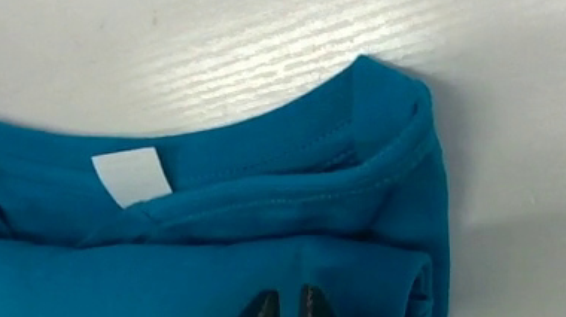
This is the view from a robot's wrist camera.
Prompt: Please determine whether the white label exceeds 13 cm in straight-line distance from the gripper's fingertips.
Response: Nope.

Prompt: Would you say the claw sits to the right of the cloth at pixel (49, 293)?
Response: Yep.

Prompt: Does the white label need to move down or up in the image so that it reaches the cloth at pixel (49, 293)?
Response: down

